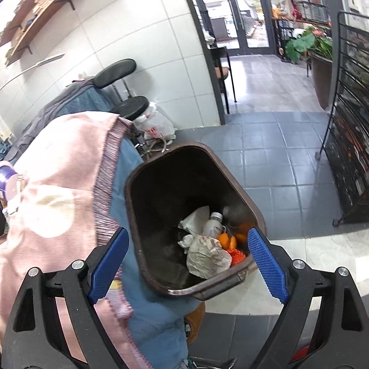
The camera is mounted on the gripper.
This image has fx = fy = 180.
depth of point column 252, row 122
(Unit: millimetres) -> 1205 mm
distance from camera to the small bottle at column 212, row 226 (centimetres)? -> 51.4 cm
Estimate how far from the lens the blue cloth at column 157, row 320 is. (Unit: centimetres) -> 18.1 cm
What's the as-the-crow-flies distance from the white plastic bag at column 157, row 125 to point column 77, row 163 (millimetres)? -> 1019 mm
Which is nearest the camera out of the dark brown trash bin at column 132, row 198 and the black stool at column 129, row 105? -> the dark brown trash bin
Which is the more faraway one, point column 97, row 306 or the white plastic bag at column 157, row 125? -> the white plastic bag at column 157, row 125
